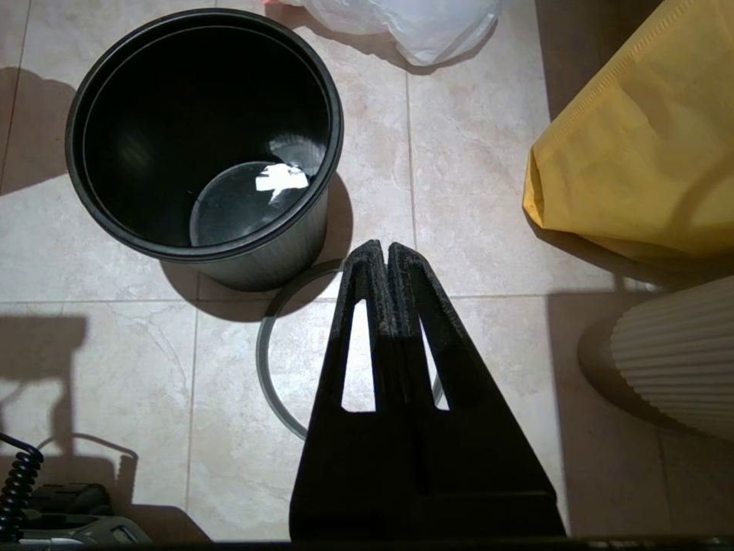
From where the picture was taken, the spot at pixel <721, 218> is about 49.5 cm away.
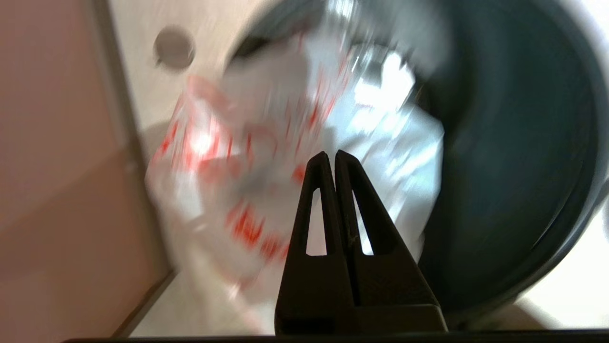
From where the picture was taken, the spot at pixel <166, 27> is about 43.6 cm away.
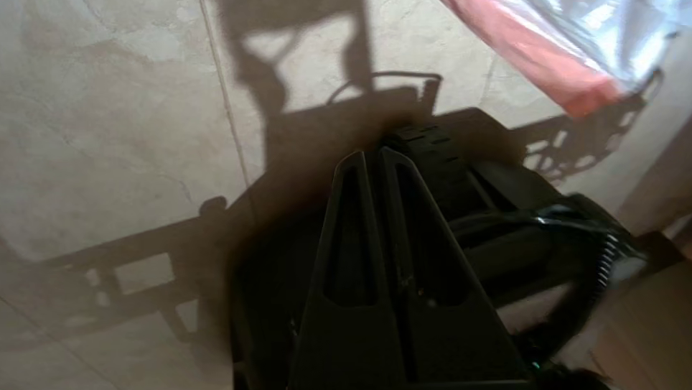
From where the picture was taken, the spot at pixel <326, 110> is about 50.8 cm away.
